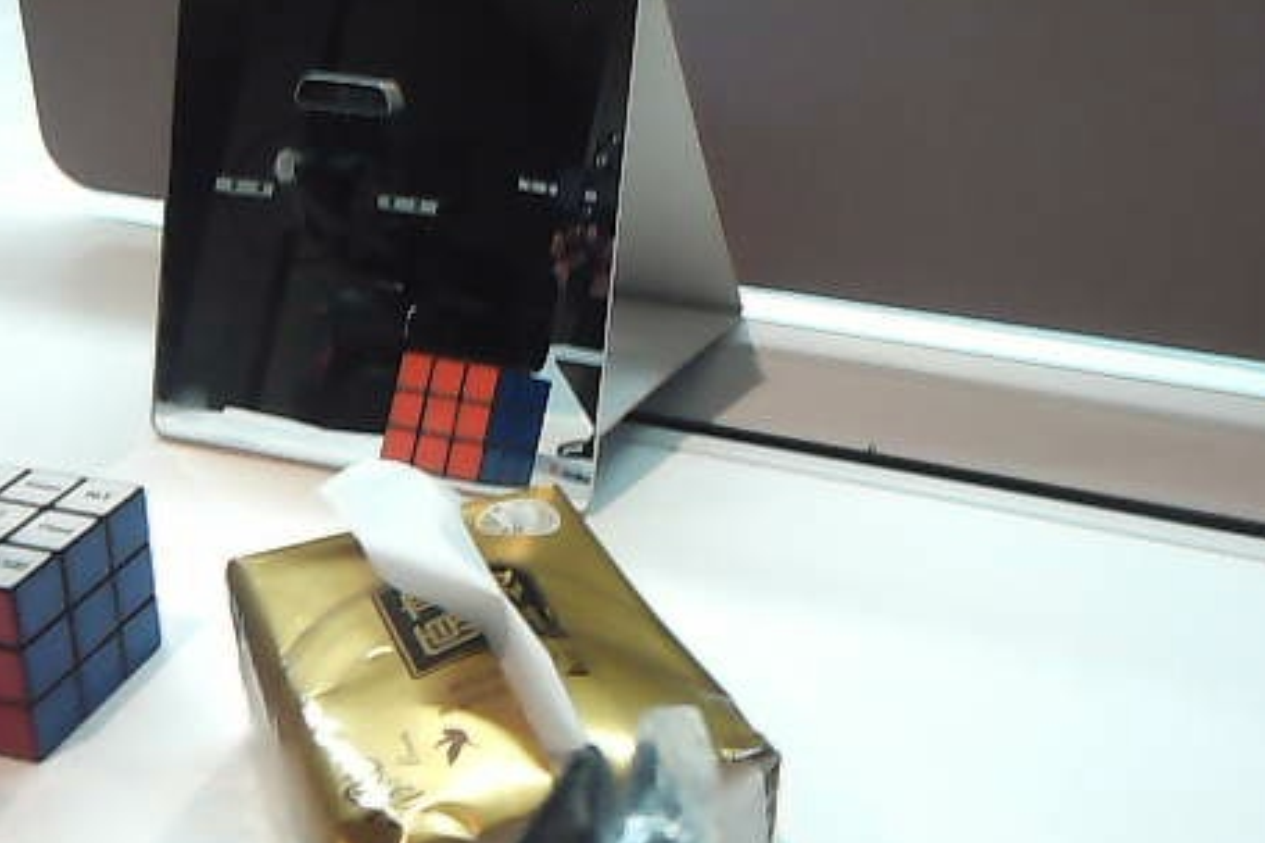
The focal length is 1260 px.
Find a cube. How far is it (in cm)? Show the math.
Position in the image: (1, 614)
Endpoints: (0, 464), (0, 752)
Span in the image = 752 - 464 = 288 px
Physical span ≈ 8.4 cm
Distance = focal length * physical span / span in the image = 1260 * 8.4 / 288 = 36.8 cm
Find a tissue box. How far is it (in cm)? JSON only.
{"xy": [414, 777], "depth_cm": 26.7}
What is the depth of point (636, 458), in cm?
52.9
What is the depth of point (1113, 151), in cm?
58.8
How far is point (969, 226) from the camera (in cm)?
62.2
